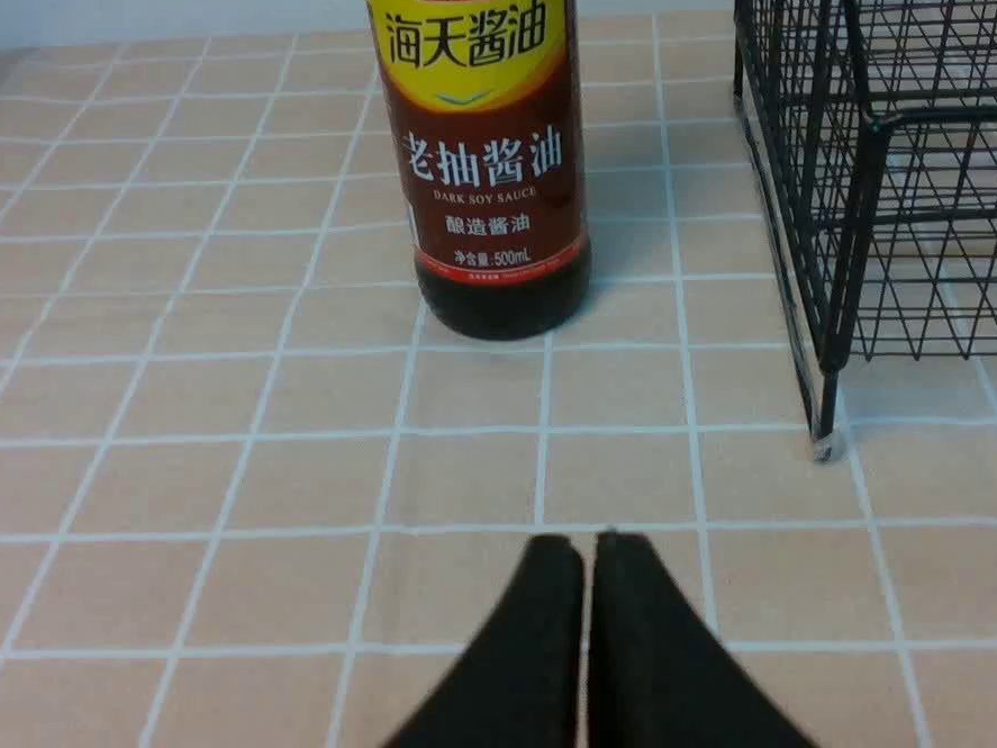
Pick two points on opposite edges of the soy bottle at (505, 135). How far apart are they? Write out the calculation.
Physical size ≈ 6.1 cm
Edges: (394, 142), (581, 131)
Size in the image = sqrt((581 - 394)^2 + (142 - 131)^2) = 187 px
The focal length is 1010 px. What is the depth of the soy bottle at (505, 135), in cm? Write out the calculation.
Depth = focal length * physical size / size in the image = 1010 * 6.1 / 187 = 32.9 cm
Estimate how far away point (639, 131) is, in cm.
47.3
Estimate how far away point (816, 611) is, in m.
0.28
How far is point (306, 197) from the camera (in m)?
0.44
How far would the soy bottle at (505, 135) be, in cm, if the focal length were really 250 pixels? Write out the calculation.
Depth = focal length * physical size / size in the image = 250 * 6.1 / 187 = 8.2 cm
